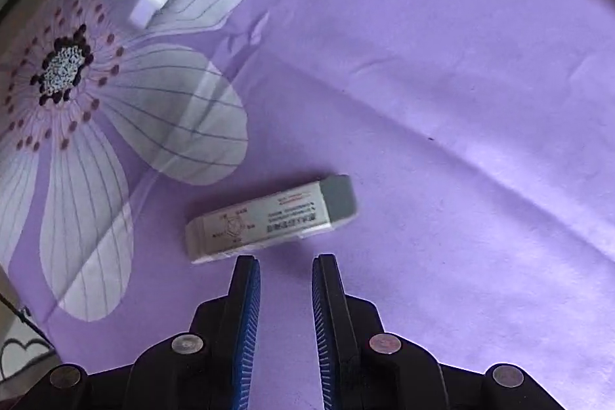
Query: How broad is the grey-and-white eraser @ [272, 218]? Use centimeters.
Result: about 1.7 centimeters
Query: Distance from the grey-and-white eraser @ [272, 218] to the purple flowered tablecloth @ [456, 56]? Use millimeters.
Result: about 95 millimeters
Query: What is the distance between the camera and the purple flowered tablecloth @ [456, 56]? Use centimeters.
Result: about 14.8 centimeters
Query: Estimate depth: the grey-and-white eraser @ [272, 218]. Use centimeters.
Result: about 13.5 centimeters
